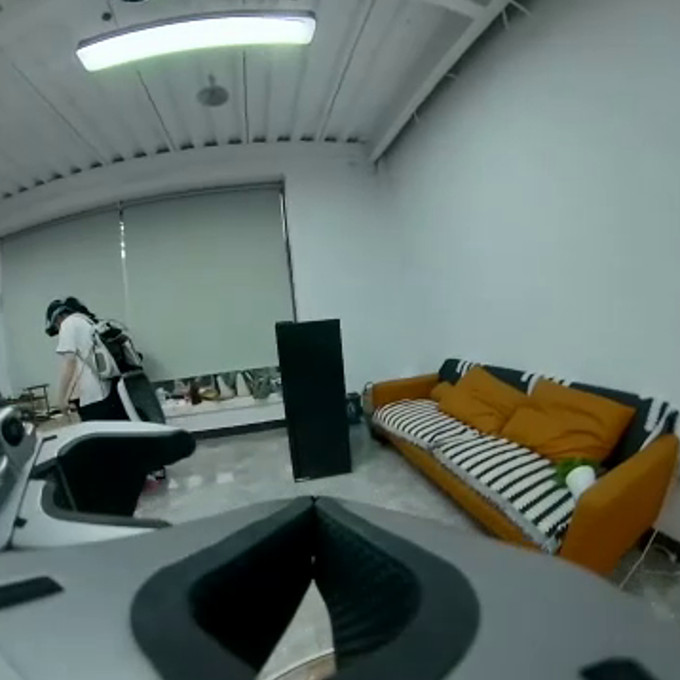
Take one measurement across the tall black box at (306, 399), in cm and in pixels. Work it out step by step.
Physical span: about 39.3 cm
Edges: (283, 402), (344, 396)
Apparent span = sqrt((344 - 283)^2 + (402 - 396)^2) = 61 px
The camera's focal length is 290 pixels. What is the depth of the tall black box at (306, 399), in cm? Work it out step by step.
Distance from the camera = focal length * physical span / apparent span = 290 * 39.3 / 61 = 186.8 cm
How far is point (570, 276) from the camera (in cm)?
111.9
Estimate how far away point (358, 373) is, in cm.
297.6
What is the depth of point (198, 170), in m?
2.523
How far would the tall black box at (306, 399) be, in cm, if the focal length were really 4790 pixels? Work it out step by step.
Distance from the camera = focal length * physical span / apparent span = 4790 * 39.3 / 61 = 3086.0 cm
